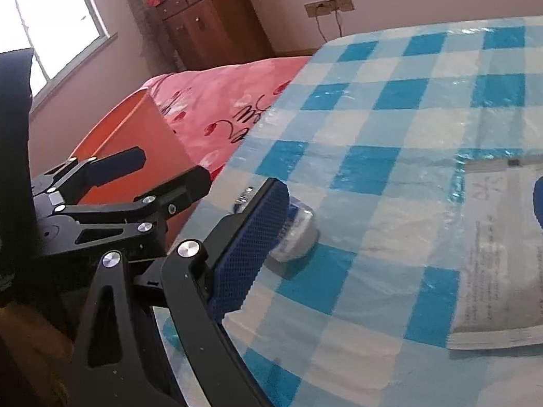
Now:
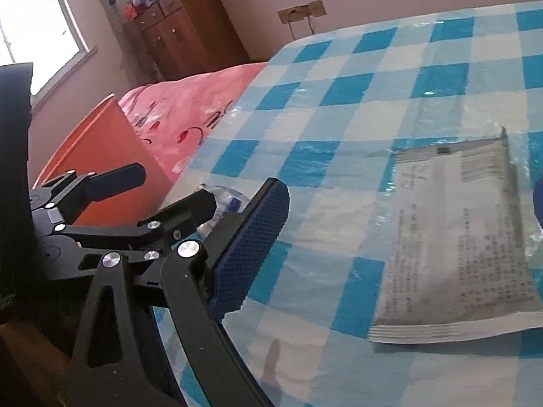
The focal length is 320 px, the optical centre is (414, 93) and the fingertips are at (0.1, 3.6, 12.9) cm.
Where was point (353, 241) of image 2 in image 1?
[423, 250]
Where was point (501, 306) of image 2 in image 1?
out of view
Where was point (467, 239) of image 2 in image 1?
out of view
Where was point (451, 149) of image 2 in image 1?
[521, 161]
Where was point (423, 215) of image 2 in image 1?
[500, 226]
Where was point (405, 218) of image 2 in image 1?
[481, 229]
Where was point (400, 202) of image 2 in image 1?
[474, 213]
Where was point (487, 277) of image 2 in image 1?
out of view
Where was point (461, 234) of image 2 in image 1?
[539, 245]
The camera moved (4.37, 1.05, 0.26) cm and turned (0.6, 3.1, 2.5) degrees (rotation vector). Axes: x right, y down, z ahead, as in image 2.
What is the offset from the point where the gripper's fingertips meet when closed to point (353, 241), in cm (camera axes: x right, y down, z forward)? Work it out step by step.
In image 1: (423, 250)
Lens distortion: too large to triangulate
Depth by eye: about 20.8 cm
Right of the camera: about -4.3 cm
Down from the camera: about 10.5 cm
From the fingertips = (right, down, depth) - fingertips = (-4.3, 10.5, 20.8) - (0.1, 3.6, 12.9) = (-4.4, 6.9, 7.9) cm
Between the fingers? no
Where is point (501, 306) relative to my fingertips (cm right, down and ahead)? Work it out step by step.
In image 1: out of view, so can't triangulate
Depth by eye: about 13.3 cm
Right of the camera: about 4.4 cm
Down from the camera: about 10.9 cm
From the fingertips = (right, down, depth) - fingertips = (4.4, 10.9, 13.3) - (0.1, 3.6, 12.9) = (4.3, 7.3, 0.4) cm
Between the fingers? no
